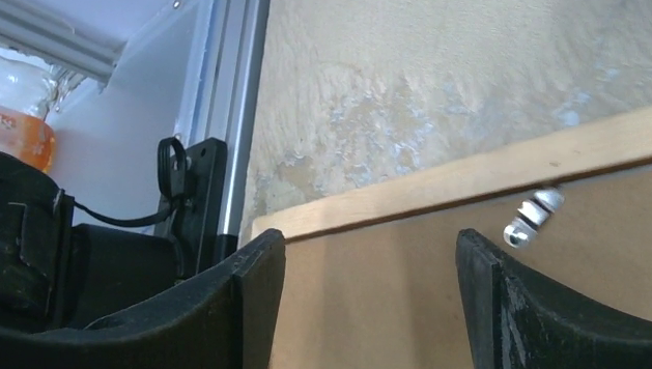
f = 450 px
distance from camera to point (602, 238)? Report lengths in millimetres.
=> 128 millimetres
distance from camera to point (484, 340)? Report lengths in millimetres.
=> 110 millimetres
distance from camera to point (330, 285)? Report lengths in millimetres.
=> 203 millimetres
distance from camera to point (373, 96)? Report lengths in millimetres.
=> 226 millimetres
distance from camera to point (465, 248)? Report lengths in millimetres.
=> 134 millimetres
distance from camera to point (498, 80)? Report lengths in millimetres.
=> 174 millimetres
